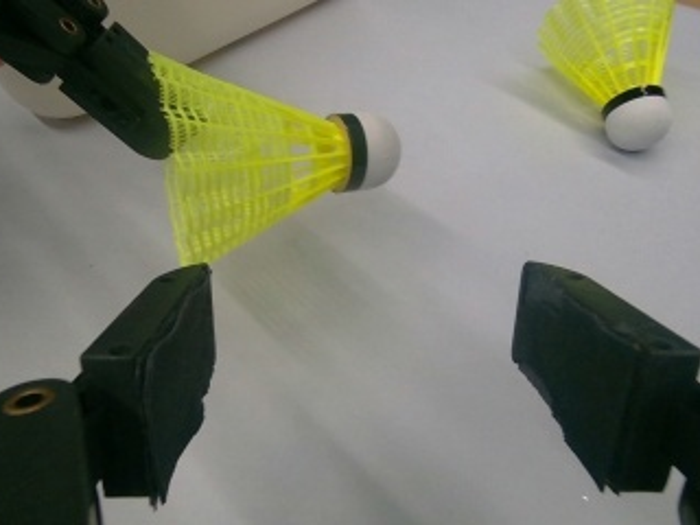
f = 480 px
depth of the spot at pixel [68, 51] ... 12.9 centimeters
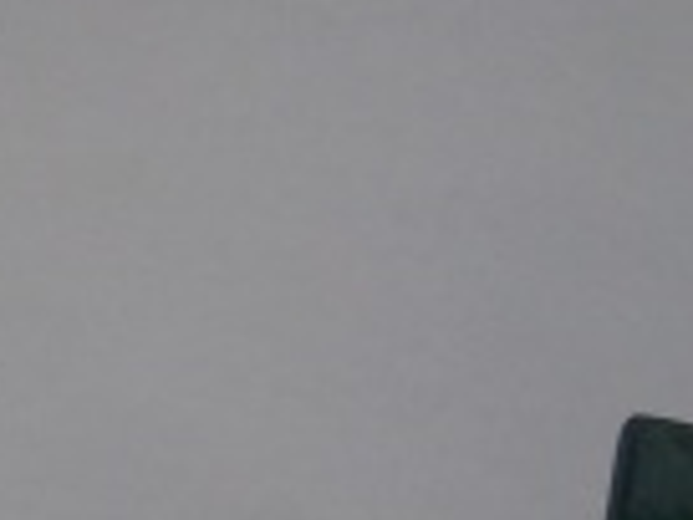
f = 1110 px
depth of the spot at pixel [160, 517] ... 16.9 centimeters
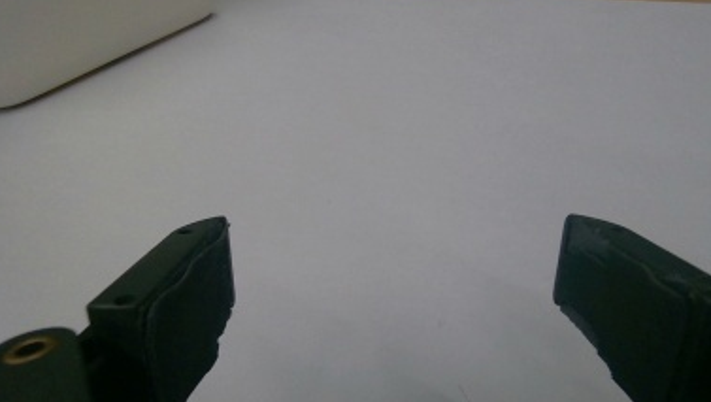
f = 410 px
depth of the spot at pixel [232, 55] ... 35.7 centimeters
